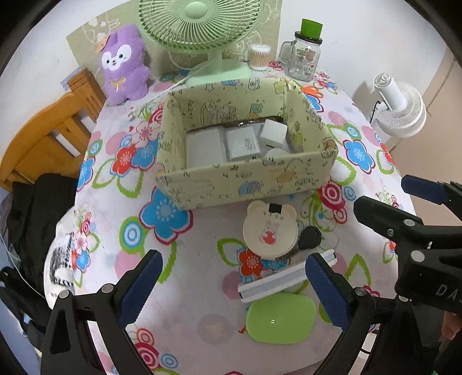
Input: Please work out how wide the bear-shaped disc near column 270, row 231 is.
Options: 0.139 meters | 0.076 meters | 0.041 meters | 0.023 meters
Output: 0.076 meters
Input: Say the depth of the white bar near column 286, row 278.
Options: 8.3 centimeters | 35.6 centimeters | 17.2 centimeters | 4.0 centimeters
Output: 17.2 centimeters
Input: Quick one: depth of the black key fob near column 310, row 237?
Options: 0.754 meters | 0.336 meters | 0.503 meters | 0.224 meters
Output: 0.224 meters
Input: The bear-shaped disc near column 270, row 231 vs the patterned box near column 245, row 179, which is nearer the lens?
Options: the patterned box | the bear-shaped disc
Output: the patterned box
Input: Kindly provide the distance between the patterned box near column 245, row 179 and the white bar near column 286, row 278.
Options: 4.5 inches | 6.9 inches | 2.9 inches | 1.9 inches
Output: 4.5 inches
